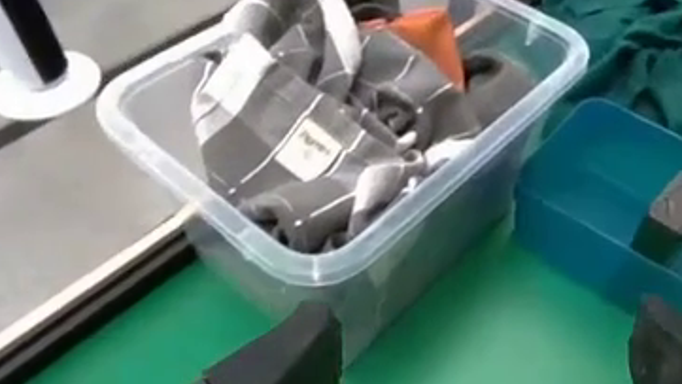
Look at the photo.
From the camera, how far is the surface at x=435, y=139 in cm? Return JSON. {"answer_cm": 36.3}
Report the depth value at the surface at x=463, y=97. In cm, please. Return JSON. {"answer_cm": 35.9}
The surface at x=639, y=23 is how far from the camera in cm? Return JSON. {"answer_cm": 56.6}
